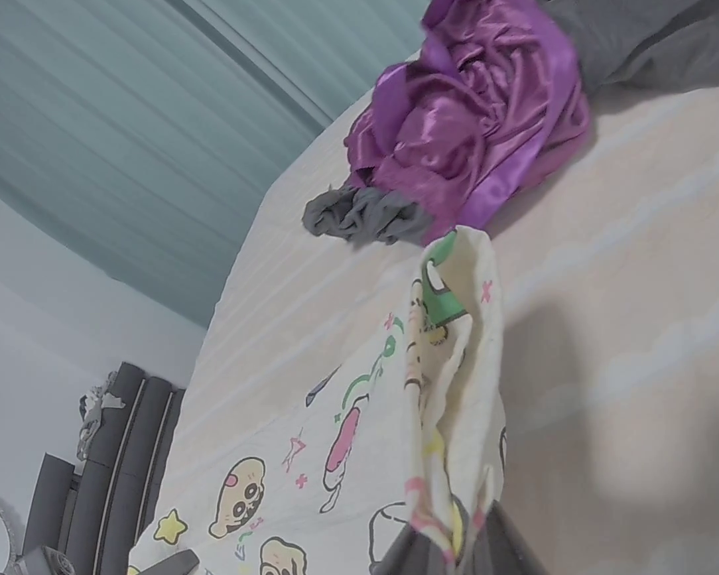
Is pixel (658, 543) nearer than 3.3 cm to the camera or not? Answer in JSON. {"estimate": false}
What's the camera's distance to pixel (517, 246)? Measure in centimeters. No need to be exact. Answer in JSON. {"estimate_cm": 20}
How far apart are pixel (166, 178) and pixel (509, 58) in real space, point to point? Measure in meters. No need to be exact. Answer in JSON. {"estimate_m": 1.88}
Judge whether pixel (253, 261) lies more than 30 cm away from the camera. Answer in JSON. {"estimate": true}
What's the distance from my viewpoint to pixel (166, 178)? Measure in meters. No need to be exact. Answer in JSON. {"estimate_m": 1.68}
